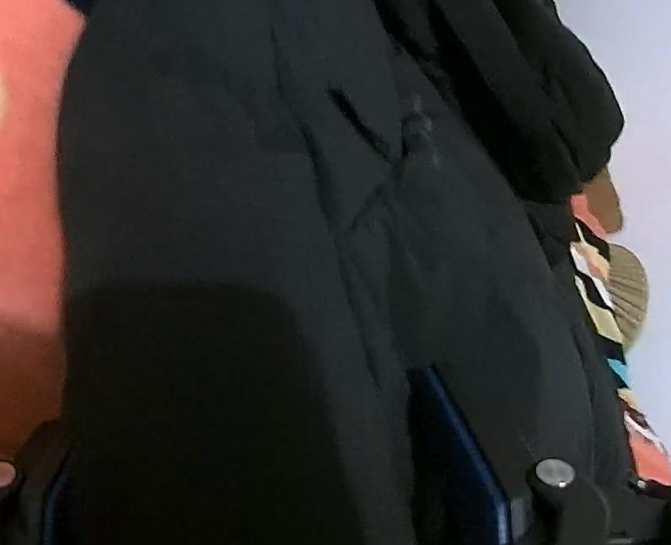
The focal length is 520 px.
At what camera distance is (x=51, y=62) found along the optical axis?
0.346 feet

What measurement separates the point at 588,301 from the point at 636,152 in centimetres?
55.3

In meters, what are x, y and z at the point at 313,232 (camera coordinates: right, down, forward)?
(-0.005, -0.009, 0.113)

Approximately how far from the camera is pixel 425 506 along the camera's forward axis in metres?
0.100

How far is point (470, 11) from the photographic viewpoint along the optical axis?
0.274 m

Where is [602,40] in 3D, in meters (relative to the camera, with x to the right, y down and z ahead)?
(0.836, -0.681, 1.313)

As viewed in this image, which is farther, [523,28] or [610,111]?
[610,111]

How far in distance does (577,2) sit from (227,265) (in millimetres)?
1818

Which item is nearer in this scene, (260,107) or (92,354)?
(92,354)

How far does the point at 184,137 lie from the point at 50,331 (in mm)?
49

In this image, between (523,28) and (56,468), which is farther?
(523,28)

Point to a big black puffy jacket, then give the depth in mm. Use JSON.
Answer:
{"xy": [283, 189], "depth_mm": 113}

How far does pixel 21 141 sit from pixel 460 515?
0.118 m

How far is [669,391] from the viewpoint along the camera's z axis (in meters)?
0.870

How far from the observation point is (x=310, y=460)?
8.9 centimetres

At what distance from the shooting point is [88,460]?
0.077 metres

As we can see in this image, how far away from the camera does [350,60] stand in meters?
0.179

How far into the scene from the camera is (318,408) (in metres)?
0.093
